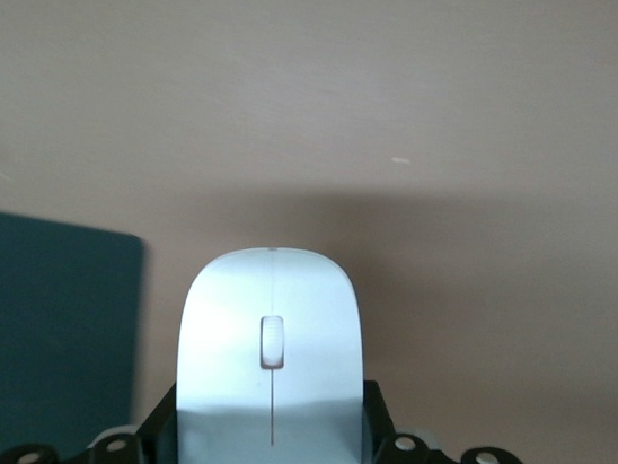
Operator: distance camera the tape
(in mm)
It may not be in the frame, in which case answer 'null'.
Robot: null
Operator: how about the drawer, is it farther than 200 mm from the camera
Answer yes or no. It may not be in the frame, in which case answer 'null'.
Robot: null
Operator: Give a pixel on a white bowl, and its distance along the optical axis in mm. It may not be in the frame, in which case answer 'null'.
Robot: null
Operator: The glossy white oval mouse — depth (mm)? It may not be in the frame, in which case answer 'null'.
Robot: approximately 139 mm
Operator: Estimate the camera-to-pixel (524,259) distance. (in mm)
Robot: approximately 269 mm
